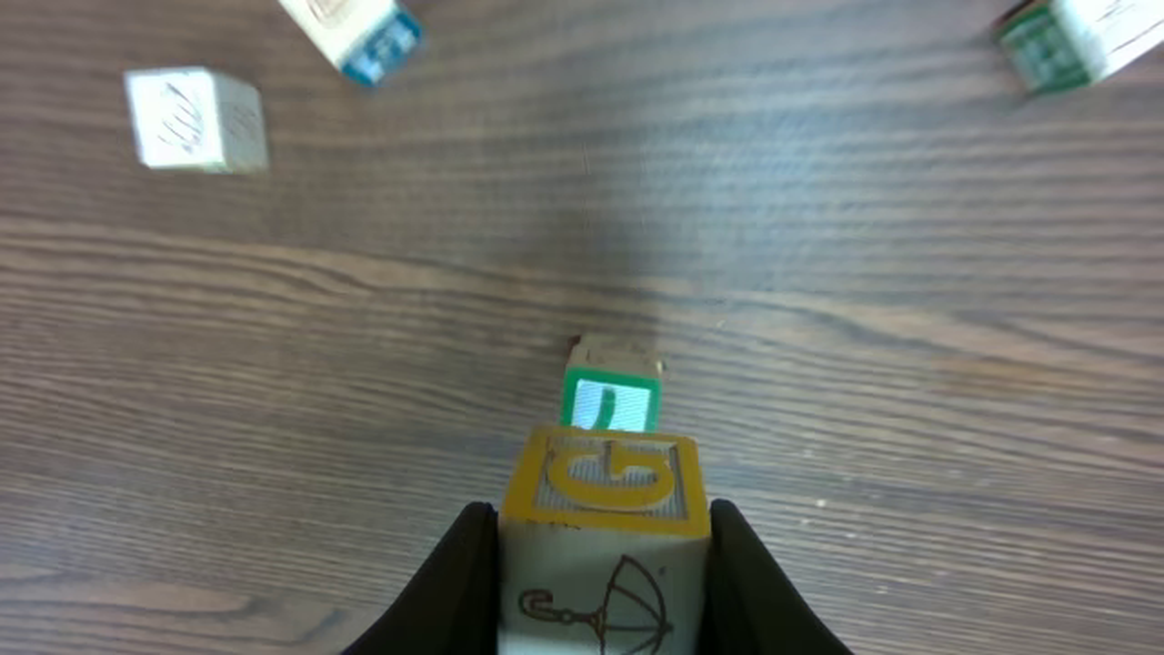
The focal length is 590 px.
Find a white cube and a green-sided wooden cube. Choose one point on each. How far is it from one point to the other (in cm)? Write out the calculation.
White cube: pixel (195, 110), depth ≈ 20.0 cm
Green-sided wooden cube: pixel (612, 390), depth ≈ 17.6 cm
Offset in the image plane ≈ 16.9 cm
Depth offset = 20.0 − 17.6 = 2.4 cm
Total distance = √(offset in the image plane² + depth offset²) = √(16.9² + 2.4²) = 17.1 cm
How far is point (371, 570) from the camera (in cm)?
26.1
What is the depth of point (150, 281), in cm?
24.3
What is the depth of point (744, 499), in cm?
24.4
